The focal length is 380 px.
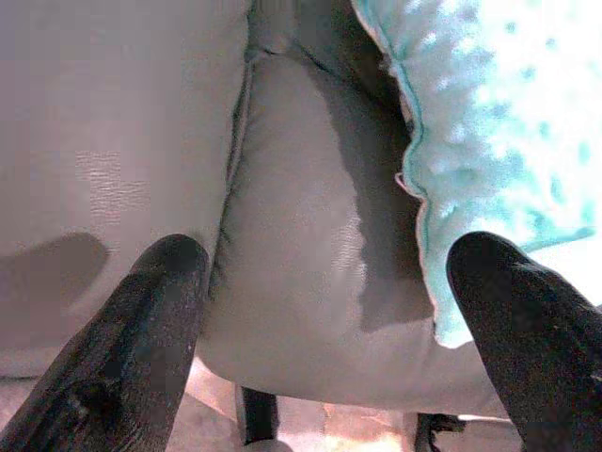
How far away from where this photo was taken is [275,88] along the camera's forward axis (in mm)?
251

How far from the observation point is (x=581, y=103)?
0.575ft

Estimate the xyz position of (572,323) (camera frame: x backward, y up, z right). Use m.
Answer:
(-0.064, -0.016, 0.045)

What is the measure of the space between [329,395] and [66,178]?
21.4cm

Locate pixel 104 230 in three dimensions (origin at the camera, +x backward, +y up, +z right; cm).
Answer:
(-15.4, -0.1, -8.2)

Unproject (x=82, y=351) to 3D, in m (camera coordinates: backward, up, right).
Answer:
(-0.061, -0.020, -0.036)

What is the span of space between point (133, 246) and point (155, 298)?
103mm

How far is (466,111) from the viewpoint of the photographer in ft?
0.63

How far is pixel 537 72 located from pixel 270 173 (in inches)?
5.83

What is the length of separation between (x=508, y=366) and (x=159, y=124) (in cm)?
15.8

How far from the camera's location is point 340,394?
10.53 inches

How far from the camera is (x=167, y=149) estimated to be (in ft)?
0.57

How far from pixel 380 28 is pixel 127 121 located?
16.5 cm

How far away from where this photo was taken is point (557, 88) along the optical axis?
0.18 m

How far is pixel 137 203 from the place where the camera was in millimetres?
163

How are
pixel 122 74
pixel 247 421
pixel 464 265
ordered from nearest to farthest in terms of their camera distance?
pixel 464 265 → pixel 122 74 → pixel 247 421

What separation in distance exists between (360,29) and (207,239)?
183 mm

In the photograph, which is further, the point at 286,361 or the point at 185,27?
the point at 286,361

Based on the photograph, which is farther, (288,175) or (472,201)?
(288,175)

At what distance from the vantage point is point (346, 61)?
264 millimetres

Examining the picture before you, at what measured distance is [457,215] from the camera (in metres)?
0.20

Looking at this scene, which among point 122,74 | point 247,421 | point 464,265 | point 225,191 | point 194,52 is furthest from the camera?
point 247,421

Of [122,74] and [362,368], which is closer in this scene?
[122,74]
